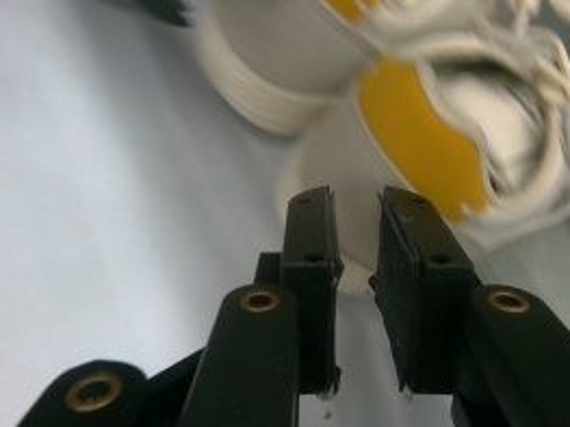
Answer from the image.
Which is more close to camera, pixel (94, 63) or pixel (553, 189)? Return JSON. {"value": "pixel (553, 189)"}
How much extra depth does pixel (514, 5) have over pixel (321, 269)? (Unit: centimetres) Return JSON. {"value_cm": 5.7}
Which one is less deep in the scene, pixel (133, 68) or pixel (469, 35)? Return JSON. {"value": "pixel (469, 35)"}
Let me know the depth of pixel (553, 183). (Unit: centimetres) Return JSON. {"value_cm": 12.7}
